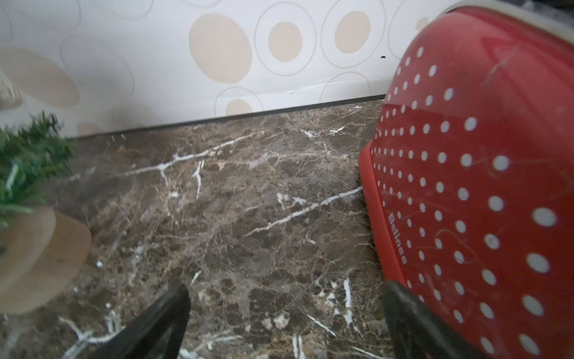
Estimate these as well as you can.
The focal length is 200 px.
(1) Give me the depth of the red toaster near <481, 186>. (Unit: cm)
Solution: roughly 9.7 centimeters
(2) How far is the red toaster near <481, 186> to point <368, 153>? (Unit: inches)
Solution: roughly 6.6 inches
